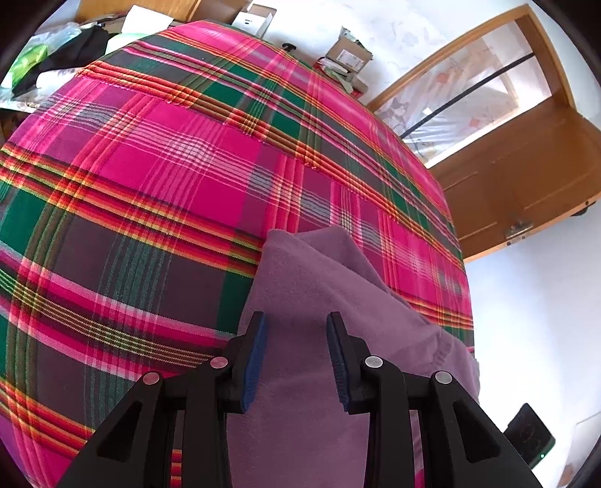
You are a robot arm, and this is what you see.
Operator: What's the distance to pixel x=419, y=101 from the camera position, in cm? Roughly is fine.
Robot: 122
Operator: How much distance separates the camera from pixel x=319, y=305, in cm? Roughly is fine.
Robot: 13
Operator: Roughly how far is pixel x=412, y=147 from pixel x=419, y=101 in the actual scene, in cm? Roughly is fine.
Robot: 43
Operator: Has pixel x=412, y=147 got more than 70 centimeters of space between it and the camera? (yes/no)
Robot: Yes
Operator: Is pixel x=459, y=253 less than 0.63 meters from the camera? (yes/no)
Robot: Yes
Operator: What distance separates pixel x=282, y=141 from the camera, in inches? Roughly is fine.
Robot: 8
